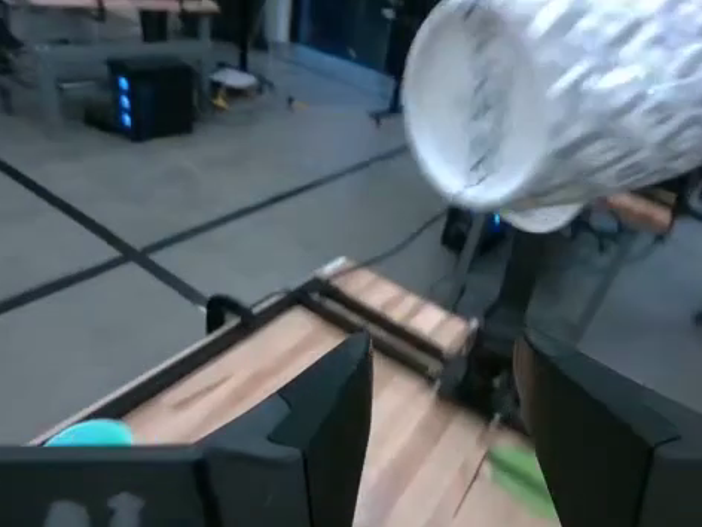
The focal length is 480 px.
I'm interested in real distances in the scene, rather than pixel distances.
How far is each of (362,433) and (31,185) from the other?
122.91 inches

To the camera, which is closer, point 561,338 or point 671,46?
point 671,46

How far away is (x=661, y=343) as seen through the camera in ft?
7.635

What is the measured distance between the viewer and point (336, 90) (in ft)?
16.391

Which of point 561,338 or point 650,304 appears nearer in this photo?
point 561,338

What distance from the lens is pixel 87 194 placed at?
8.861 ft

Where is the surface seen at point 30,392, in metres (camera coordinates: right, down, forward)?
(-1.027, 0.416, 1.643)

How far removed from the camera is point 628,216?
164.9cm

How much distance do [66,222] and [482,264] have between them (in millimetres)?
2096

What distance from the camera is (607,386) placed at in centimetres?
7.2

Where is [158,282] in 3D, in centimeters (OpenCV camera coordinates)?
(-82.9, 8.1, 217.5)

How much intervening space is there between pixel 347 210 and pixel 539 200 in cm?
284.8

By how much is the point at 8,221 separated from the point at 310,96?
114.88 inches

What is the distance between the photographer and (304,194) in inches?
120.58

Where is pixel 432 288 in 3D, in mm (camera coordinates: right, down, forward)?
(416, 125, 2425)

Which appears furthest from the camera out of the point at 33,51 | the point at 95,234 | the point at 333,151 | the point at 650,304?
the point at 333,151

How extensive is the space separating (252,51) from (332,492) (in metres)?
5.522

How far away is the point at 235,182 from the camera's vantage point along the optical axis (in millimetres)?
3053

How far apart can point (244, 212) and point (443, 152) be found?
2.726 m

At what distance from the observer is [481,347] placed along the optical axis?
71.2cm

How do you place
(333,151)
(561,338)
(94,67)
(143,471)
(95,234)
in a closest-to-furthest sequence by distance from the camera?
1. (143,471)
2. (561,338)
3. (95,234)
4. (94,67)
5. (333,151)

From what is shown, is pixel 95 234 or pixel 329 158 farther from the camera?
pixel 329 158

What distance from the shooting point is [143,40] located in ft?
10.903
